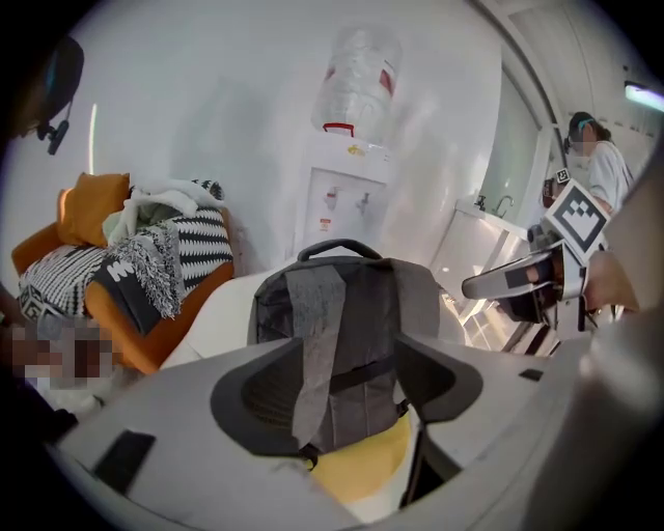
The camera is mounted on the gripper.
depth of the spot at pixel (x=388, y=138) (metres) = 0.63
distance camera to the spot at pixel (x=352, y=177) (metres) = 0.42
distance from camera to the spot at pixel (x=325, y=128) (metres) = 0.41
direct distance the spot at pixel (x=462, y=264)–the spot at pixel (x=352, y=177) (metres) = 0.96
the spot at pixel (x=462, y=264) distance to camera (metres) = 0.89
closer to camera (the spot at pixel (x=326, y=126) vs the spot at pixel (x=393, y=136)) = spot at pixel (x=326, y=126)
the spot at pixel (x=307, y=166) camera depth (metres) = 0.37
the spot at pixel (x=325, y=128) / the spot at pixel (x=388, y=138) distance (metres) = 0.40
